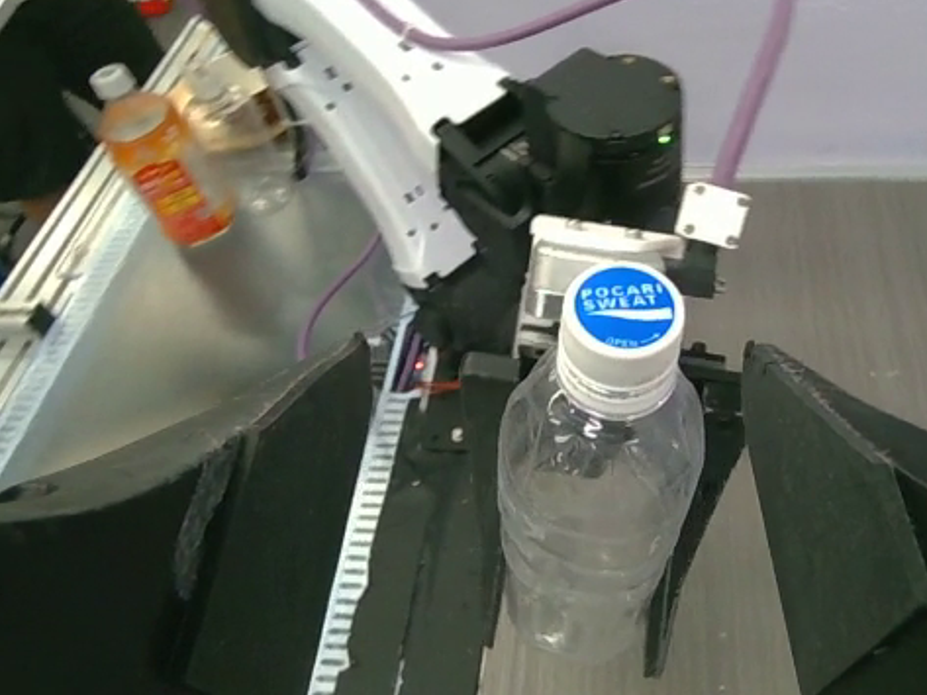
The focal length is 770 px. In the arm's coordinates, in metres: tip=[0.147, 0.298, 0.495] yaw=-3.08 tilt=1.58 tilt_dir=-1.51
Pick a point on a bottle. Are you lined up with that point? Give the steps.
Bottle: pixel (600, 431)
Where the gripper would land if lowered vertically: (575, 540)
Gap right in the image ~ 0.009 m
Gap up in the image ~ 0.014 m
Image right, in the arm's axes = (cos(yaw), sin(yaw)) = (cos(-3.08), sin(-3.08)) = (-0.998, -0.062)
Image up, in the arm's axes = (-sin(yaw), cos(yaw)) = (0.062, -0.998)
Move = gap right * image right + gap up * image up = 0.009 * (-0.998, -0.062) + 0.014 * (0.062, -0.998) = (-0.008, -0.015) m
Goal = tip + move = (0.147, 0.298) + (-0.008, -0.015) = (0.139, 0.283) m
Distance to move = sqrt((-0.008)**2 + (-0.015)**2) = 0.017 m
Lined up (within 0.02 m)? 0.017 < 0.02, so yes
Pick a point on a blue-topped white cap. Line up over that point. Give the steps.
Blue-topped white cap: pixel (624, 318)
Where the gripper would land if lowered vertically: (575, 540)
Gap right in the image ~ 0.016 m
Gap up in the image ~ 0.024 m
Image right, in the arm's axes = (cos(yaw), sin(yaw)) = (cos(-3.08), sin(-3.08)) = (-0.998, -0.062)
Image up, in the arm's axes = (-sin(yaw), cos(yaw)) = (0.062, -0.998)
Move = gap right * image right + gap up * image up = 0.016 * (-0.998, -0.062) + 0.024 * (0.062, -0.998) = (-0.014, -0.025) m
Goal = tip + move = (0.147, 0.298) + (-0.014, -0.025) = (0.133, 0.273) m
Distance to move = sqrt((-0.014)**2 + (-0.025)**2) = 0.029 m
Lined up before the move (within 0.02 m)? 0.029 >= 0.02, so no
